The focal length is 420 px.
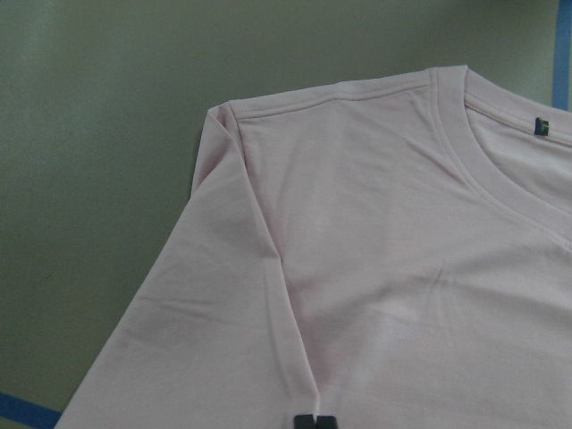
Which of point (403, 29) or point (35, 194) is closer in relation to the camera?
point (35, 194)

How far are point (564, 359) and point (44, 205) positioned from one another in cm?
29.4

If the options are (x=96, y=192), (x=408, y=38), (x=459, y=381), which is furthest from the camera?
(x=408, y=38)

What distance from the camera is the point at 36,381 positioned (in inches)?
8.23

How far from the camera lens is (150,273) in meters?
0.228

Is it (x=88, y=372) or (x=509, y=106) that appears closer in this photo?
(x=88, y=372)

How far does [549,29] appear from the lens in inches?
11.11

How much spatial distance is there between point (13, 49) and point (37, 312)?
0.187m

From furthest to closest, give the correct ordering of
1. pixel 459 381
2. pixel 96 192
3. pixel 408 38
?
pixel 408 38 → pixel 96 192 → pixel 459 381

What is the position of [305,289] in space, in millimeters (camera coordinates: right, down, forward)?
(10, 39, 222)

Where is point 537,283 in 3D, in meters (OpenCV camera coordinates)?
(0.134, 0.036, 0.221)

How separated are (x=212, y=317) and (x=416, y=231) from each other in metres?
0.121

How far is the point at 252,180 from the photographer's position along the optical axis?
9.69 inches

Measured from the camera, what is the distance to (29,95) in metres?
0.272

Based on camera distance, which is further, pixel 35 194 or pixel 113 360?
pixel 35 194

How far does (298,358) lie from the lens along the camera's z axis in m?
0.207

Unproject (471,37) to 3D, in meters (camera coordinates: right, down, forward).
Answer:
(0.125, -0.122, 0.281)

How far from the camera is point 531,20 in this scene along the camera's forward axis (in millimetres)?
285

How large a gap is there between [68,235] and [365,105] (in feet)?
0.636

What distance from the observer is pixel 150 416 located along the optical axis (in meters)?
0.201

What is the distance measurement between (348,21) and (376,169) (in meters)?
0.116

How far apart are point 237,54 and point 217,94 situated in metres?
0.034

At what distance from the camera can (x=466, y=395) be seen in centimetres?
20.2
